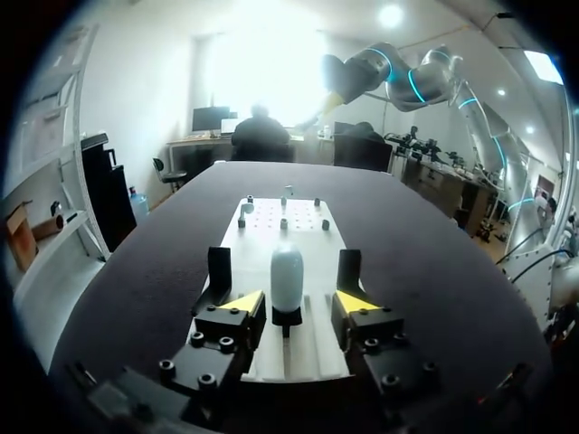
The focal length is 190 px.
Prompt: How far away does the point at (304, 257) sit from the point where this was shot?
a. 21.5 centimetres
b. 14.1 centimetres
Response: a. 21.5 centimetres

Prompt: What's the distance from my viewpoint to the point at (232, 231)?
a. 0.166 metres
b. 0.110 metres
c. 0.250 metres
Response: c. 0.250 metres

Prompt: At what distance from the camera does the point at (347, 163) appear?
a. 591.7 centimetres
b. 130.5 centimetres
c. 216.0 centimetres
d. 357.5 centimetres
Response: b. 130.5 centimetres

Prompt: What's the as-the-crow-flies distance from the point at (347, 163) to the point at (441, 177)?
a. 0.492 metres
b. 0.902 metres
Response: b. 0.902 metres

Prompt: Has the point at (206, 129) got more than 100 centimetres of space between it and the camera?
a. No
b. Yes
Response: b. Yes

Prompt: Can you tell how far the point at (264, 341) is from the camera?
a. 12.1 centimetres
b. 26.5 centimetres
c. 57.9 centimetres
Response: a. 12.1 centimetres

